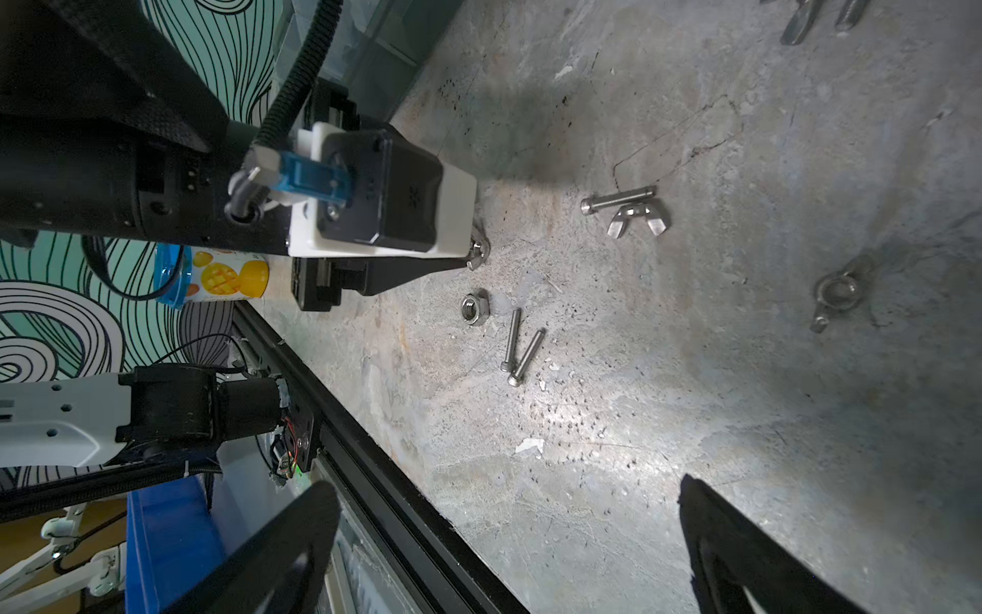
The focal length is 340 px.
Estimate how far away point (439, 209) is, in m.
0.125
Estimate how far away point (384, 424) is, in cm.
30.4
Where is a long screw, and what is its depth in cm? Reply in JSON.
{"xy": [516, 376], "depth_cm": 20.6}
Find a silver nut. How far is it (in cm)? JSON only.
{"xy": [475, 308], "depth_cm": 23.4}
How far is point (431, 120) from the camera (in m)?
0.281
